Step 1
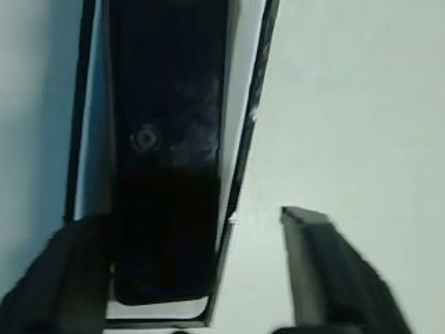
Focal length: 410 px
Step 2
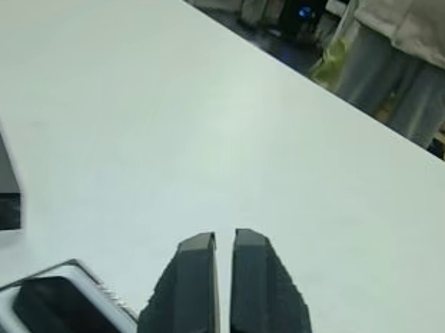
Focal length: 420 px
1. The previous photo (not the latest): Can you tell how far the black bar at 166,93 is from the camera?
0.102 metres.
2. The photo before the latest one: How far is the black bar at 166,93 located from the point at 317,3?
0.074 metres.
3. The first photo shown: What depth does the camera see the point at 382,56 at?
0.165 metres.
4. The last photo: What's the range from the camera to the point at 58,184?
0.287 metres.
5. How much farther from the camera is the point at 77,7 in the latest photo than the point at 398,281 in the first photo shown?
0.429 metres.
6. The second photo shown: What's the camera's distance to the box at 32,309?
0.170 metres.
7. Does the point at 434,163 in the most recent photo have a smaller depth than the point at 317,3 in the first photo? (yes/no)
No.
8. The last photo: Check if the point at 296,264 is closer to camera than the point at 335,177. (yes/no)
Yes.
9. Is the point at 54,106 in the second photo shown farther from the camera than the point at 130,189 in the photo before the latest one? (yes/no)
Yes.
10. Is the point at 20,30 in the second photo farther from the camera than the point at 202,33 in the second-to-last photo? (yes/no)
Yes.
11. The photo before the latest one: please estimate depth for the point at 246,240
0.155 metres.
